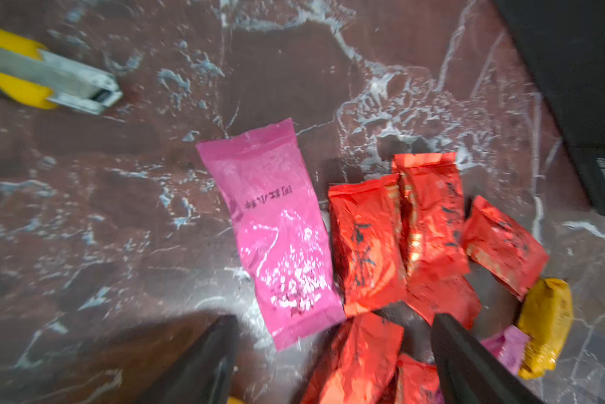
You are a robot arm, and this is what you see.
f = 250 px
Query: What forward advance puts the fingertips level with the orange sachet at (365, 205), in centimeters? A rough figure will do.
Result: 9 centimeters
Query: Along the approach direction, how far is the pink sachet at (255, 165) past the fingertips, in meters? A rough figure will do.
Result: 0.07 meters
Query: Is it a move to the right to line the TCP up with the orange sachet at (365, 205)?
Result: yes
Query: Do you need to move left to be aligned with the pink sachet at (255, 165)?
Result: yes
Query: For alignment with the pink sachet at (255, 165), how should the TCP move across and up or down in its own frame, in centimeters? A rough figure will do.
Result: left: 4 centimeters, up: 3 centimeters
